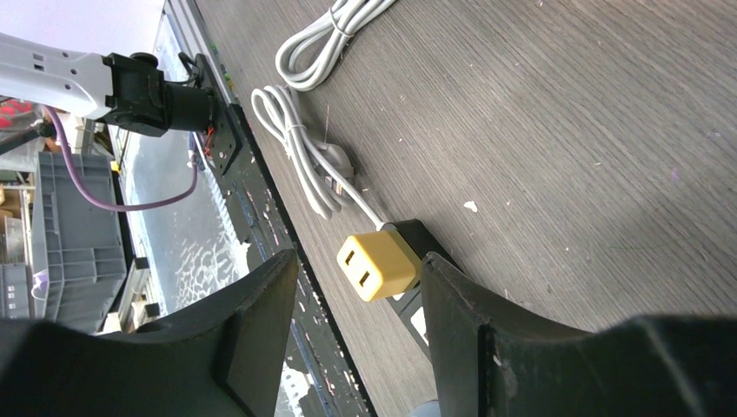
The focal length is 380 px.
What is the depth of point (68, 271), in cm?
93.6
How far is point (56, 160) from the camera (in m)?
1.050
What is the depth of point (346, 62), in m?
0.350
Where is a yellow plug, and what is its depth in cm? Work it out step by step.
Location: (380, 262)
Opposite edges: (360, 234), (400, 292)
Apparent size = √((400 − 360)² + (292 − 234)²) = 70 px
Real size ≈ 4.6 cm
Depth = focal length × real size ÷ apparent size = 380 × 4.6 ÷ 70 = 25.0 cm
